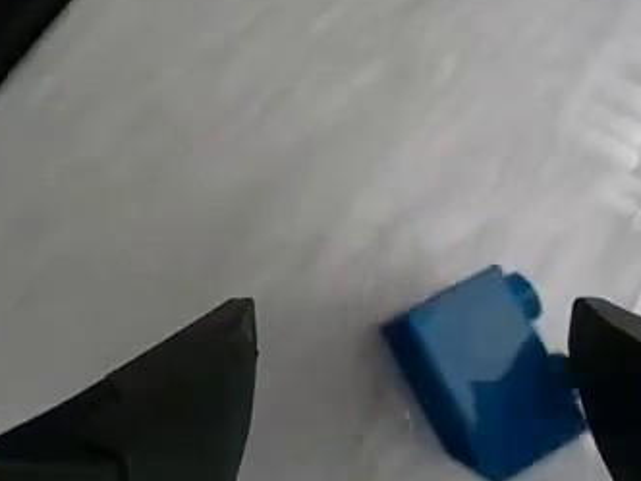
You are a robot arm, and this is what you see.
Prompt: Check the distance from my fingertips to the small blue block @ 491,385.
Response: My estimate: 0.6 inches.

